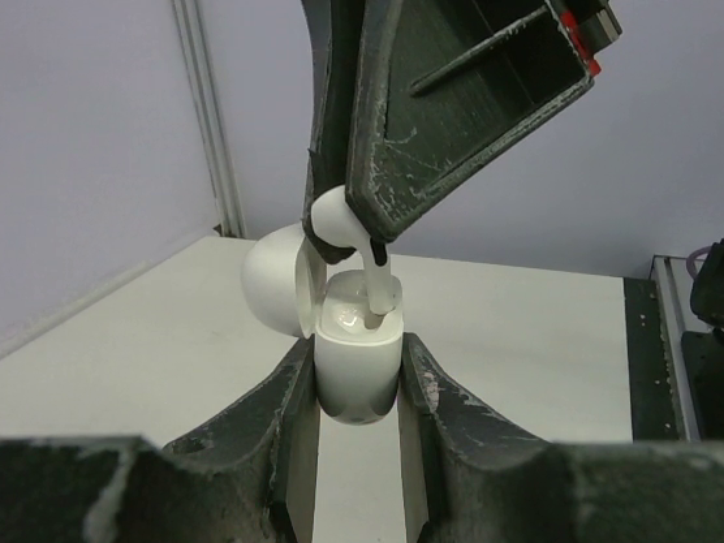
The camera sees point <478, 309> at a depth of 0.64 m.
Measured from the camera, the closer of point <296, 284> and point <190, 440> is point <190, 440>.
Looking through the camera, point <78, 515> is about 0.03 m away.
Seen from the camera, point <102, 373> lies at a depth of 0.58 m.
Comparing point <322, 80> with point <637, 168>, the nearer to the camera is point <322, 80>.
